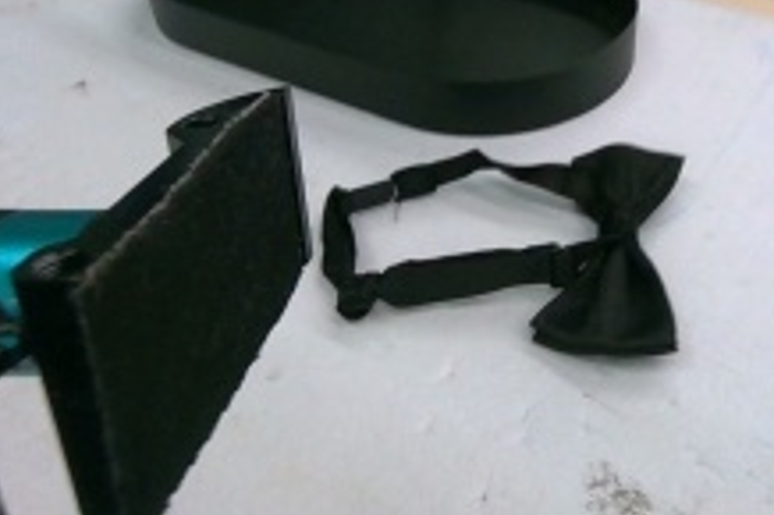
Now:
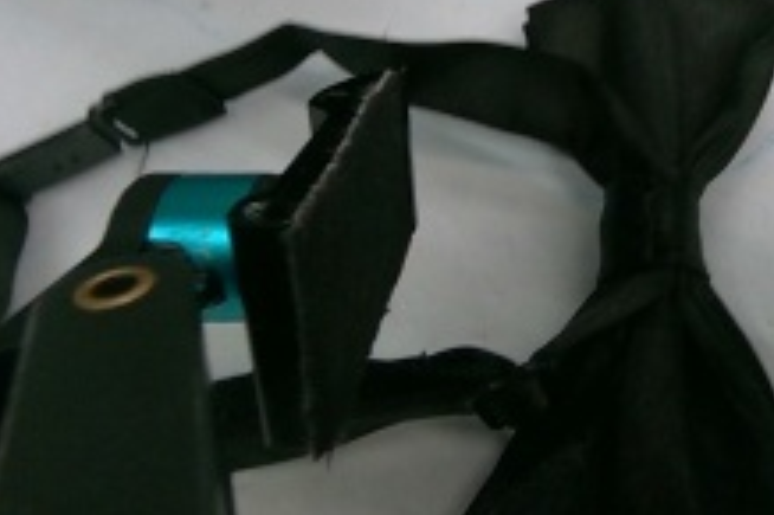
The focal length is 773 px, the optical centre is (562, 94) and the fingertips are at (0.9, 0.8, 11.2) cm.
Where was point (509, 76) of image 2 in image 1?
[562, 175]
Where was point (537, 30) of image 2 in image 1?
[575, 162]
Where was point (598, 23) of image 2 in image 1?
[600, 160]
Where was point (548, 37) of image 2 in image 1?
[579, 164]
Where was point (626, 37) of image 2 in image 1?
[610, 165]
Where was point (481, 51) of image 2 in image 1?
[552, 166]
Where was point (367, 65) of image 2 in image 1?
[504, 170]
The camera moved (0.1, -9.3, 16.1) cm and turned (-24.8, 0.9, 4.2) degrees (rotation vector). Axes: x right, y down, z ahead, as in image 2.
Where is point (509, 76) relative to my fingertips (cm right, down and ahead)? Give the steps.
Match in image 1: (562, 175)
Lens distortion: small
With the camera's turn undone = (562, 175) rotated by (24.8, -0.9, -4.2) degrees = (543, -169)
Disparity in y = -169 - 76 = -245 px
Pixels from centre = -169 - 94 = -263 px
Depth = (focal length · move down - pixels from centre · move ahead) / disparity = (773 · (-9.3) - (-263) · 16.1) / (-245) = (-7188.9 - (-4234.3)) / (-245) = -2954.6 / (-245) = 12.1 cm
Right of the camera = (x - centre x) · depth / focal length = (509 - 562) · 12.1 / 773 = -0.8 cm
Down from the camera = (y - centre y) · depth / focal length = (76 - 94) · 12.1 / 773 = -0.3 cm
From the fingertips = (right, down, depth) - fingertips = (-0.8, -0.3, 12.1) - (0.9, 0.8, 11.2) = (-1.7, -1.1, 0.9) cm
Between the fingers? maybe
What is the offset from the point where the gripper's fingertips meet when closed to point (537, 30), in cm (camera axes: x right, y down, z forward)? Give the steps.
Match in image 1: (575, 162)
Lens distortion: small
With the camera's turn undone = (575, 162) rotated by (24.8, -0.9, -4.2) degrees = (555, -184)
Disparity in y = -184 - 30 = -214 px
Pixels from centre = -184 - 94 = -278 px
Depth = (focal length · move down - pixels from centre · move ahead) / disparity = (773 · (-9.3) - (-278) · 16.1) / (-214) = (-7188.9 - (-4475.8)) / (-214) = -2713.1 / (-214) = 12.7 cm
Right of the camera = (x - centre x) · depth / focal length = (537 - 562) · 12.7 / 773 = -0.4 cm
Down from the camera = (y - centre y) · depth / focal length = (30 - 94) · 12.7 / 773 = -1.1 cm
From the fingertips = (right, down, depth) - fingertips = (-0.4, -1.1, 12.7) - (0.9, 0.8, 11.2) = (-1.3, -1.9, 1.5) cm
Between the fingers? no
